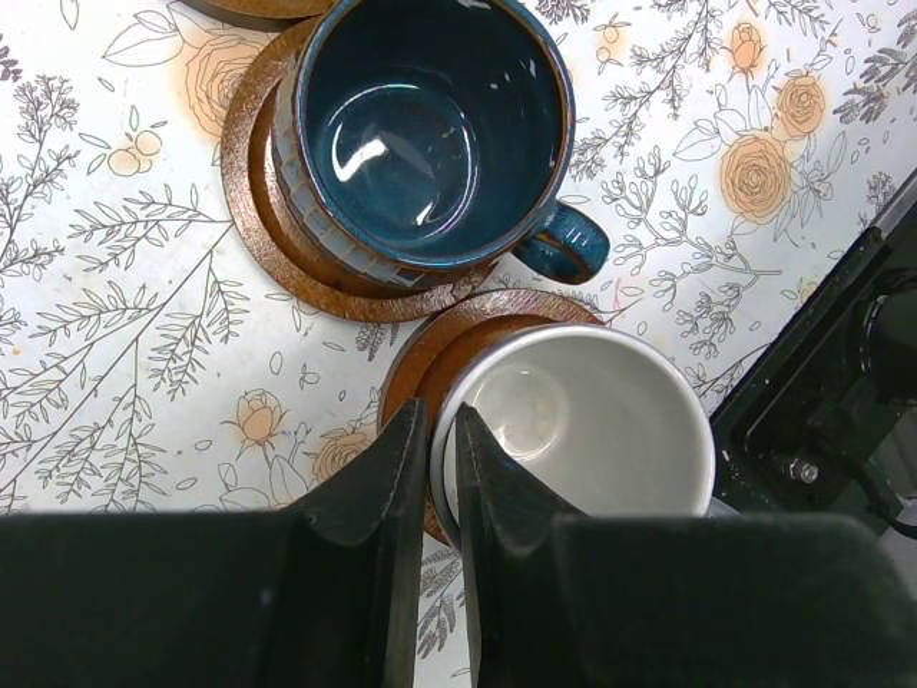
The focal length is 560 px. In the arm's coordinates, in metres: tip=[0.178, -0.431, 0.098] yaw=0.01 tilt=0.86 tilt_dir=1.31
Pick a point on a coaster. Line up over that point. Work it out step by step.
Coaster: pixel (473, 326)
Spot straight below the gripper: (392, 387)
Gap right in the image ≈ 0.031 m
Gap up in the image ≈ 0.023 m
Image right, in the arm's axes = (cos(yaw), sin(yaw)) = (cos(0.01), sin(0.01)) = (1.000, 0.010)
Image up, in the arm's axes = (-sin(yaw), cos(yaw)) = (-0.010, 1.000)
Move = gap right × image right + gap up × image up = 0.031 × (1.000, 0.010) + 0.023 × (-0.010, 1.000) = (0.031, 0.023) m
Goal = tip + move = (0.178, -0.431) + (0.031, 0.023) = (0.209, -0.408) m
Distance to move = √(0.031² + 0.023²) = 0.039 m
Lined up to begin with (within 0.02 m)? 0.039 ≥ 0.02, so no
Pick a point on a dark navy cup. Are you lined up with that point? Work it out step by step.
Dark navy cup: pixel (424, 118)
Spot straight below the gripper: (392, 387)
Gap right in the image ≈ 0.009 m
Gap up in the image ≈ 0.096 m
Image right, in the arm's axes = (cos(yaw), sin(yaw)) = (cos(0.01), sin(0.01)) = (1.000, 0.010)
Image up, in the arm's axes = (-sin(yaw), cos(yaw)) = (-0.010, 1.000)
Move = gap right × image right + gap up × image up = 0.009 × (1.000, 0.010) + 0.096 × (-0.010, 1.000) = (0.008, 0.096) m
Goal = tip + move = (0.178, -0.431) + (0.008, 0.096) = (0.186, -0.335) m
Distance to move = √(0.008² + 0.096²) = 0.096 m
Lined up (within 0.02 m)? 0.096 ≥ 0.02, so no
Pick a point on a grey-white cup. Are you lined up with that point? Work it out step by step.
Grey-white cup: pixel (581, 402)
Spot straight below the gripper: (392, 387)
Gap right in the image ≈ 0.048 m
Gap up in the image ≈ 0.000 m
Image right, in the arm's axes = (cos(yaw), sin(yaw)) = (cos(0.01), sin(0.01)) = (1.000, 0.010)
Image up, in the arm's axes = (-sin(yaw), cos(yaw)) = (-0.010, 1.000)
Move = gap right × image right + gap up × image up = 0.048 × (1.000, 0.010) + 0.000 × (-0.010, 1.000) = (0.048, 0.000) m
Goal = tip + move = (0.178, -0.431) + (0.048, 0.000) = (0.226, -0.431) m
Distance to move = √(0.048² + 0.000²) = 0.048 m
Lined up (within 0.02 m)? 0.048 ≥ 0.02, so no
